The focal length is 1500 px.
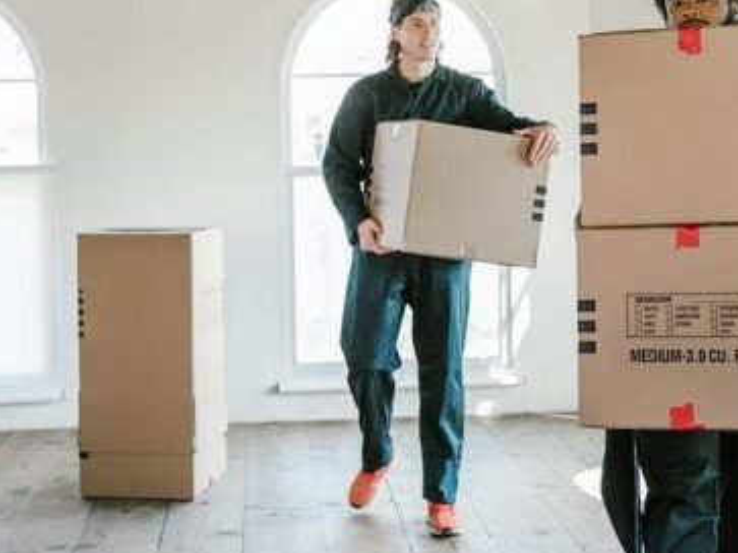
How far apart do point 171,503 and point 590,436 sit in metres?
1.86

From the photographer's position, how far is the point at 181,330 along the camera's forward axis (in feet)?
14.8

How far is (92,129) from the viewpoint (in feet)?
19.6

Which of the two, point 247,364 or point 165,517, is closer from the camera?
point 165,517

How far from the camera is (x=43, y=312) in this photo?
604cm

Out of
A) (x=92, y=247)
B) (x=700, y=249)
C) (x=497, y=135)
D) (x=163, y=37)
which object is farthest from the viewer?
(x=163, y=37)

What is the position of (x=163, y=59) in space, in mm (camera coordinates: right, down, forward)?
(-823, -868, 6014)

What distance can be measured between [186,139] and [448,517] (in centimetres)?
248

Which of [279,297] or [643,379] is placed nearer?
[643,379]

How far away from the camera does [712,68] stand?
2.51 m

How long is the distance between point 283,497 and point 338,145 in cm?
118

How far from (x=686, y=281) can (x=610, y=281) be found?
12 cm

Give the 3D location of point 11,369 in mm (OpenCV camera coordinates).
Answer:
(-1456, 376, 6050)

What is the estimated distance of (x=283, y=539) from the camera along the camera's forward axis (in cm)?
411

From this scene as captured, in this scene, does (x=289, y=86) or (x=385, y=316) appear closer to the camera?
(x=385, y=316)

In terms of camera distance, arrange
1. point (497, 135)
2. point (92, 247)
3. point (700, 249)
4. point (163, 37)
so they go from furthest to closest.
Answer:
point (163, 37), point (92, 247), point (497, 135), point (700, 249)

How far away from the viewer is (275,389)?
6.13 meters

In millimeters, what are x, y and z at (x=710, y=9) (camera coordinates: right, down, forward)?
(597, -468, 2687)

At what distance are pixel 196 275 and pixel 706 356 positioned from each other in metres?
2.31

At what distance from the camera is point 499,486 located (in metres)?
4.80

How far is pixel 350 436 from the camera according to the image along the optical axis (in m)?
5.81

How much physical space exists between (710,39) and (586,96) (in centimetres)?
22

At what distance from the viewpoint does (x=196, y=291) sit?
4.56m
